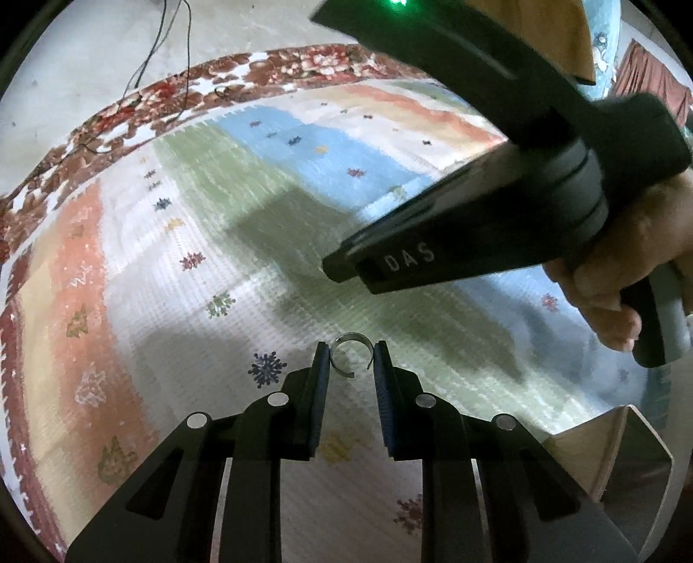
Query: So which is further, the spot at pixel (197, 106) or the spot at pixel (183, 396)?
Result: the spot at pixel (197, 106)
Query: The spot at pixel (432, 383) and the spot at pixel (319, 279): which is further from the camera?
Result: the spot at pixel (319, 279)
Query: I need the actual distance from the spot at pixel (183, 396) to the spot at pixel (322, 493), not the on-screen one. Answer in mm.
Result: 98 millimeters
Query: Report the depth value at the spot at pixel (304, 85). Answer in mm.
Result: 537 millimeters
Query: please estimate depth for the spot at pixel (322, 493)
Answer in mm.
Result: 106 millimeters
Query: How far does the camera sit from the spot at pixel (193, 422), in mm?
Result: 62 millimeters
